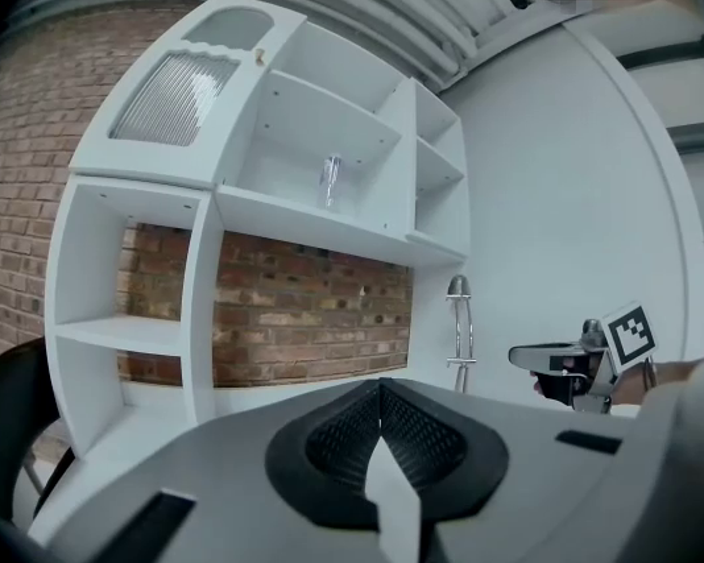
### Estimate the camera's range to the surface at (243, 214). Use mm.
373

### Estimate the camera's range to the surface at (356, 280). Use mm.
748

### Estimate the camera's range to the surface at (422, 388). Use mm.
93

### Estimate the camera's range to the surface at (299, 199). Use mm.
580

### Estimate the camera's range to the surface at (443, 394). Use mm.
83

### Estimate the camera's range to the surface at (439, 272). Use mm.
688

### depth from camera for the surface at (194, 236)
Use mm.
264

